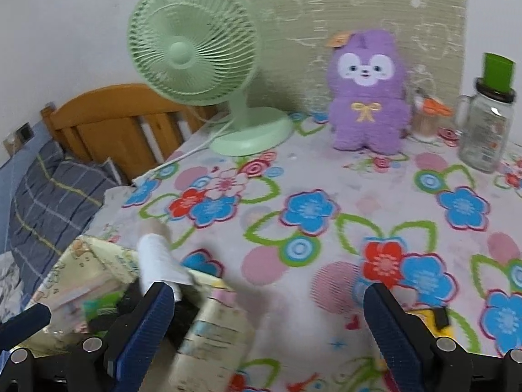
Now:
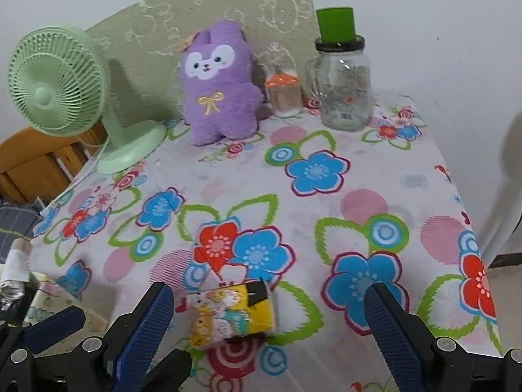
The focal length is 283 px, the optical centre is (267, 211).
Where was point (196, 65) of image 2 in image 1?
[353, 68]
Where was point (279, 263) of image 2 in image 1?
[445, 291]
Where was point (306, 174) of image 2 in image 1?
[456, 207]
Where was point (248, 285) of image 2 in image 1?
[434, 310]
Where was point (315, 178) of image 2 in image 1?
[464, 213]
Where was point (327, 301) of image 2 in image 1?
[483, 330]
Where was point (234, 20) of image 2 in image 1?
[388, 31]
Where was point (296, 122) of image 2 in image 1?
[436, 150]
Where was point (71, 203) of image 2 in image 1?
[177, 178]
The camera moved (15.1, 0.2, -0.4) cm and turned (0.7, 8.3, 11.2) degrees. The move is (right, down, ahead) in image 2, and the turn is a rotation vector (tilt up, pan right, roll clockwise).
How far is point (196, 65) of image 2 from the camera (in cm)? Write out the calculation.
In image 1: (353, 68)
Lens distortion: too large to triangulate
Depth: about 41.6 cm
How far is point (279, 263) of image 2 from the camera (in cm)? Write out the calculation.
In image 1: (445, 291)
Lens distortion: too large to triangulate
Depth: about 27.4 cm
